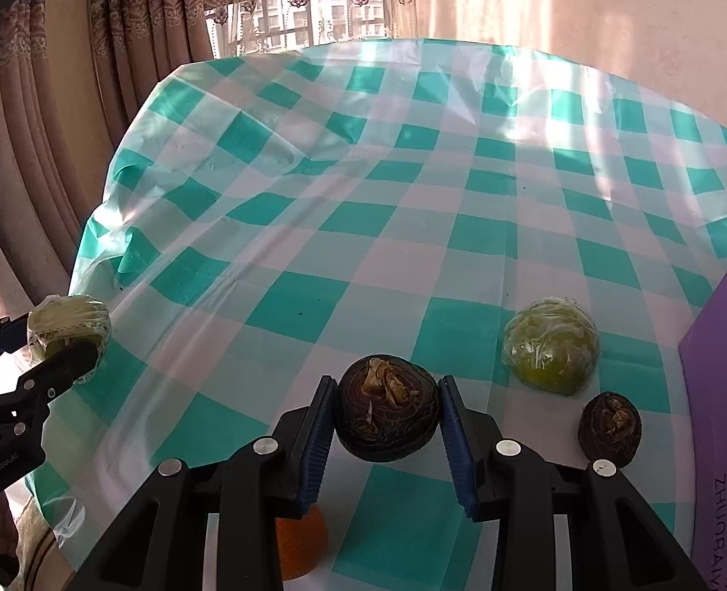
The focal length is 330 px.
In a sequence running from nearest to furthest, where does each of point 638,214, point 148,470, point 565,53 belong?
point 148,470 → point 638,214 → point 565,53

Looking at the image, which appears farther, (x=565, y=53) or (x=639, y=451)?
(x=565, y=53)

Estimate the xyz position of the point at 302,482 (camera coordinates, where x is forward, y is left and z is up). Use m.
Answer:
(0.068, 0.015, -0.044)

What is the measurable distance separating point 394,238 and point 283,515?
225mm

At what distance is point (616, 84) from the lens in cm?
30.9

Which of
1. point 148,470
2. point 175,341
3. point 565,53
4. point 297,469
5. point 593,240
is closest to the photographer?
point 297,469

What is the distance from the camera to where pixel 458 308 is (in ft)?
0.646

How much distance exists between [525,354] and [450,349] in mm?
46

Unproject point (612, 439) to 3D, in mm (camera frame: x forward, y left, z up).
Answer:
(105, -112, -65)

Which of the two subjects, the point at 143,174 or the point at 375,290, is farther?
the point at 143,174

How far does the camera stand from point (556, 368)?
132mm

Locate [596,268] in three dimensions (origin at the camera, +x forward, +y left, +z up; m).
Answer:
(0.212, -0.186, 0.023)

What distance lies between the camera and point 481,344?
176 mm

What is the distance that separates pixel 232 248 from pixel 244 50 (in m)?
1.070

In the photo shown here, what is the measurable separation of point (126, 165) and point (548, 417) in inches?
18.12

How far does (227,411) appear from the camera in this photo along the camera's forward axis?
16.2 centimetres

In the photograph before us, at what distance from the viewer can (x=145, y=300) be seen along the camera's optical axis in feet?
0.743

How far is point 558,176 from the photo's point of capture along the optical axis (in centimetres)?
33.5

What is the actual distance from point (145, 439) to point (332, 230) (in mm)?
218

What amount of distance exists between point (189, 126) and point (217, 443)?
1.183ft

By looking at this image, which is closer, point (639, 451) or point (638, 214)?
point (639, 451)

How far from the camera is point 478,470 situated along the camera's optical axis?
6.8 centimetres

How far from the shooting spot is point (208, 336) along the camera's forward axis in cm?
20.4
